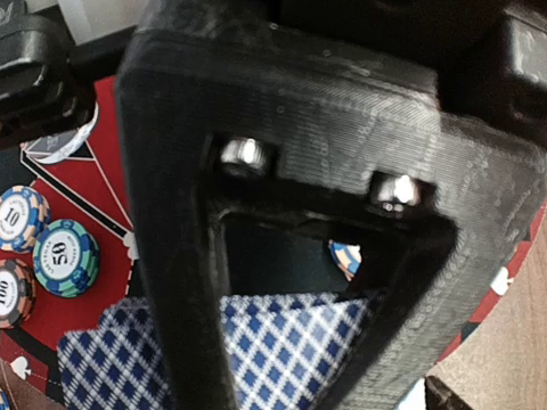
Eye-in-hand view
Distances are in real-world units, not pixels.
**Question:** Pixel [30, 259] and pixel [212, 131]: distance? A rough figure will do.
**Answer:** 21 cm

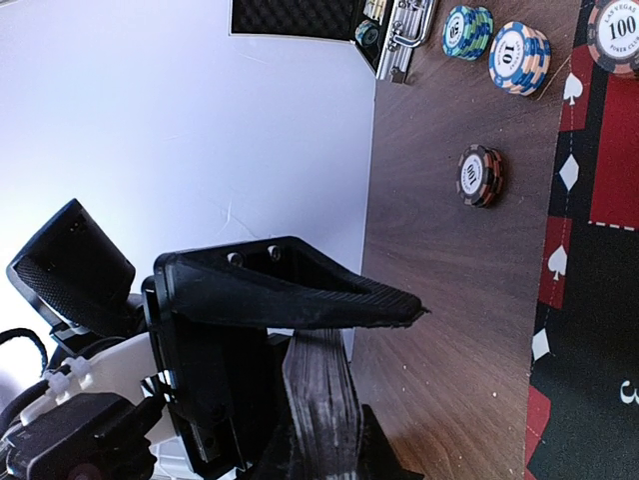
**Question:** Pixel [303, 226] and pixel [552, 172]: distance? A rough figure will do.
**Answer:** 43 cm

